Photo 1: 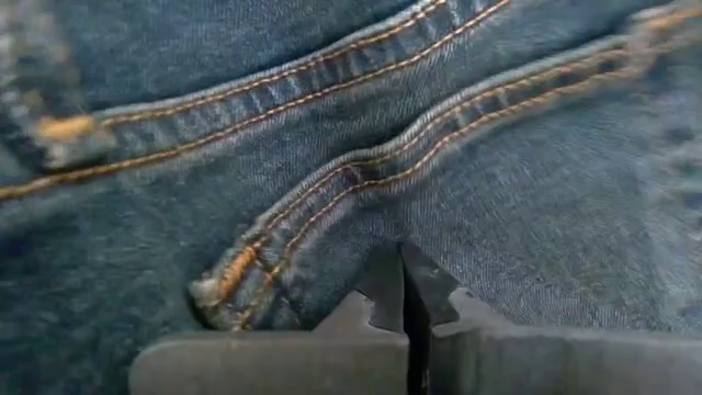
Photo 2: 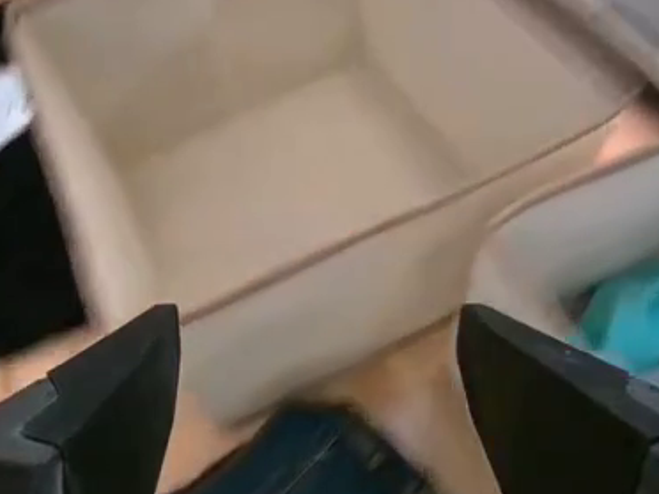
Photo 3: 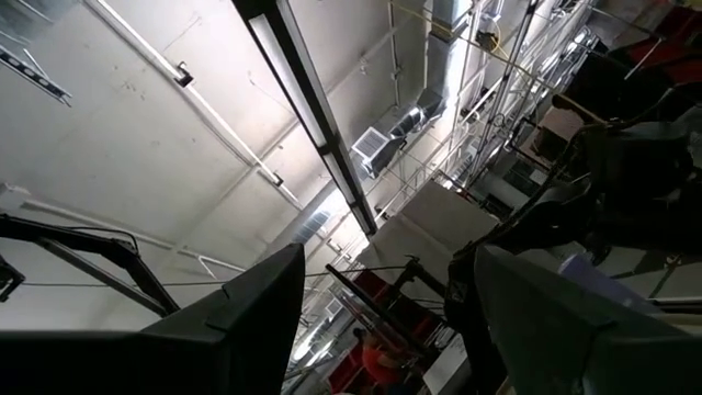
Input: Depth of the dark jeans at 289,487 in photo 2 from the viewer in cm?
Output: 36.8 centimeters
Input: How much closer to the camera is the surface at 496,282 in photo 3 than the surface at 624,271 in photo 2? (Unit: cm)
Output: 33.0 centimeters
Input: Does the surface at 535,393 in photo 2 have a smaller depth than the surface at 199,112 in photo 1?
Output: yes
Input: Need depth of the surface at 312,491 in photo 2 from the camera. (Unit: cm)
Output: 36.6 centimeters
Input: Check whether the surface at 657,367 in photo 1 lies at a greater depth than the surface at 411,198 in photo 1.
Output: no
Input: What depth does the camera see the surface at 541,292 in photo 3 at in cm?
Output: 7.2 centimeters
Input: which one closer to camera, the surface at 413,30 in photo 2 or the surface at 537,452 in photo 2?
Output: the surface at 537,452 in photo 2
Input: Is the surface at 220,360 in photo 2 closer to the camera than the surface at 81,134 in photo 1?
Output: no
